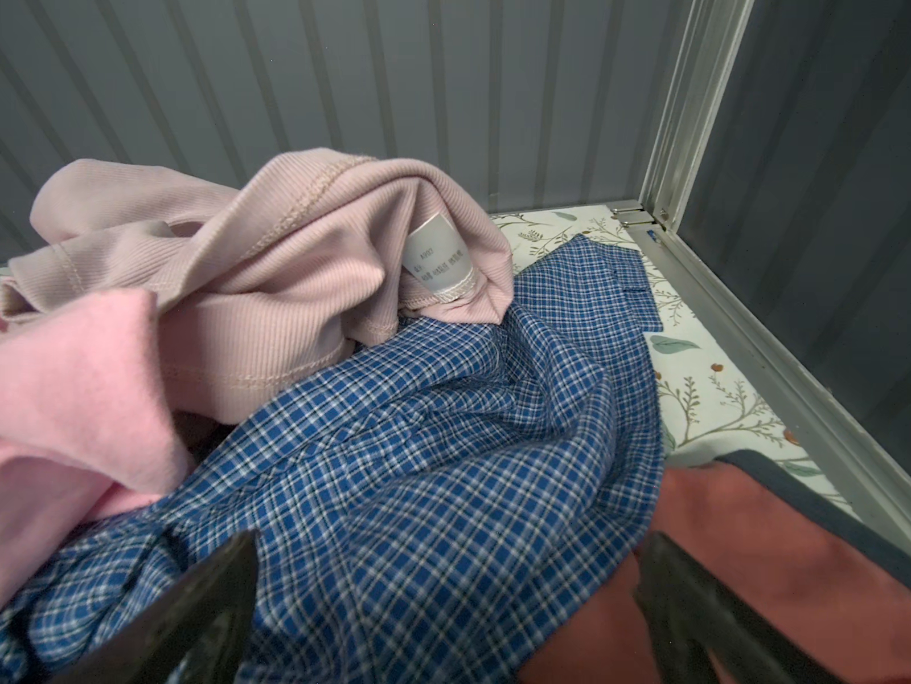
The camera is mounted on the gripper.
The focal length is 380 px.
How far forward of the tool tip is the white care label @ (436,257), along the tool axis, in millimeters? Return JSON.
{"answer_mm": 107}

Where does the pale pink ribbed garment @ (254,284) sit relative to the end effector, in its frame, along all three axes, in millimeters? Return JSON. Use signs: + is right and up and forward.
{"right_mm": -71, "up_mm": 40, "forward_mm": 73}

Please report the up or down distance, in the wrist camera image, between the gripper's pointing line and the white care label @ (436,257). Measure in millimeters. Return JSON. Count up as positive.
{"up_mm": 39}

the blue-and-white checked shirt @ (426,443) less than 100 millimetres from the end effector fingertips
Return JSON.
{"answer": true}

